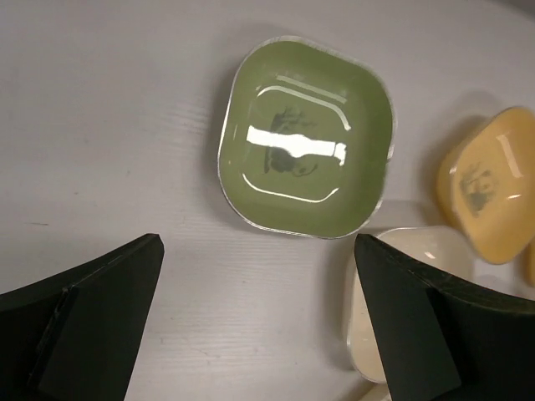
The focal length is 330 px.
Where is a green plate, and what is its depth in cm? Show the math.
Position in the image: (305, 152)
Endpoints: (286, 232), (327, 50)
Apparent size = sqrt((327 - 286)**2 + (232 - 50)**2) = 187 px
Real size ~ 15.1 cm
Depth = focal length * real size / apparent size = 330 * 15.1 / 187 = 26.6 cm
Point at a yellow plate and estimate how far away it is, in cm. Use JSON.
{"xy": [486, 181], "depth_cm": 37.4}
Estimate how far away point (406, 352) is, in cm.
9.7
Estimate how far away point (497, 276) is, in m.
0.398
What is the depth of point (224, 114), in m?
0.266
